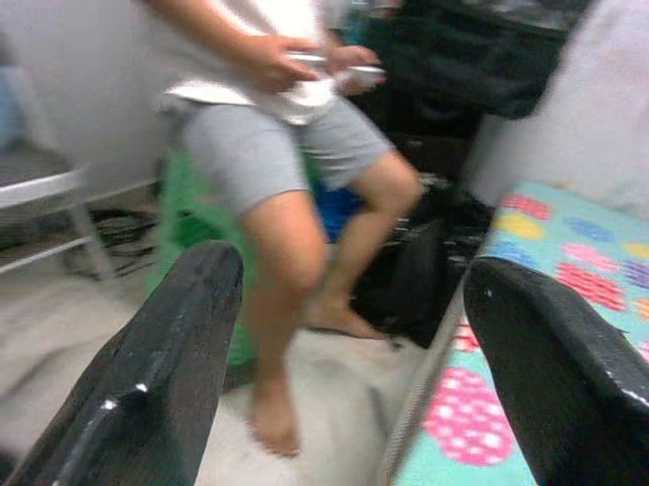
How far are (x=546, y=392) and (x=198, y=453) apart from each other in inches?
2.51

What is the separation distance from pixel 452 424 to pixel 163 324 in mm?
470

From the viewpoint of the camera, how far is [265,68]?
0.649m

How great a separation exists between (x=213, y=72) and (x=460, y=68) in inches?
24.36

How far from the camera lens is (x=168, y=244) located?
3.047 feet

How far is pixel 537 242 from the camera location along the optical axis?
952mm

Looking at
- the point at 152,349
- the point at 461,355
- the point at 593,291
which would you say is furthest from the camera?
the point at 593,291

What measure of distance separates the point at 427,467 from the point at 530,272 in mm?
404

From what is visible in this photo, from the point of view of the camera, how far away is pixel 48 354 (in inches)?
34.62

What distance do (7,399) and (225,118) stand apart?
696 millimetres

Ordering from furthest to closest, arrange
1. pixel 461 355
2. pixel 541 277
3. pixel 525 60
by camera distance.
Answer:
pixel 525 60 → pixel 461 355 → pixel 541 277

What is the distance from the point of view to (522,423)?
0.261ft

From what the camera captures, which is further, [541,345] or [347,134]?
[347,134]

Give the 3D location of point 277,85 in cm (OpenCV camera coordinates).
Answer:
(-8.7, -26.8, 68.7)

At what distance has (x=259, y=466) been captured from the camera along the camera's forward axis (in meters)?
0.794

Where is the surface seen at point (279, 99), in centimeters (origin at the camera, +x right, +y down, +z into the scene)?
(-9.1, -26.5, 74.7)

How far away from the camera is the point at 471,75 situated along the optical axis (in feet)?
3.257

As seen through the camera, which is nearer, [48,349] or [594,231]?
[48,349]

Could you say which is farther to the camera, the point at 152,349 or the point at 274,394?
the point at 274,394

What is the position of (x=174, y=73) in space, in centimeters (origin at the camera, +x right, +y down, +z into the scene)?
(-26.6, -29.6, 70.2)

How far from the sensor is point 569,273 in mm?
855

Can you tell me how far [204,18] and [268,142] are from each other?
20.6 centimetres

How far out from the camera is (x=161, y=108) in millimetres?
721
